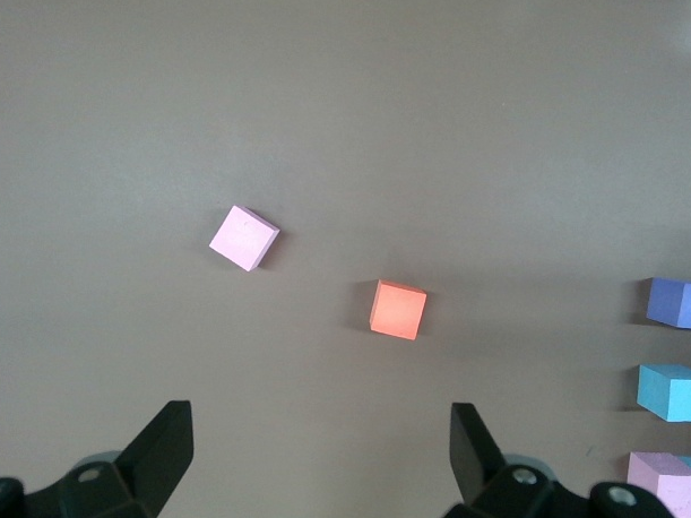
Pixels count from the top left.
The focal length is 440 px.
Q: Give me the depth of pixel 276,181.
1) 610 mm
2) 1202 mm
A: 1
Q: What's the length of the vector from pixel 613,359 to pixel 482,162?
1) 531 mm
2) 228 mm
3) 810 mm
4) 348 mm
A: 4
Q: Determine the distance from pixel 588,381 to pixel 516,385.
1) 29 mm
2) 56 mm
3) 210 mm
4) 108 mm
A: 4
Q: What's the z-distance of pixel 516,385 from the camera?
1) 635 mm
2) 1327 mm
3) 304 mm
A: 1
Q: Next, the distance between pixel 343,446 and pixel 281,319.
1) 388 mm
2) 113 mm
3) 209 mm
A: 3
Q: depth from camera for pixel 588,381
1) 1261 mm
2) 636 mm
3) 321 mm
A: 2
